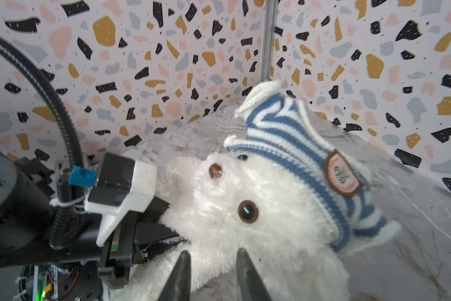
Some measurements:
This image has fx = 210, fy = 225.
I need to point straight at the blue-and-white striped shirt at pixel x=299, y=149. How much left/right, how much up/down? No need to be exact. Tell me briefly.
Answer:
Go 7 cm right and 1 cm up.
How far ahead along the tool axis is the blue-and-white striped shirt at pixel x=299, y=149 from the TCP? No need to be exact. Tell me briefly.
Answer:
Close to 8 cm.
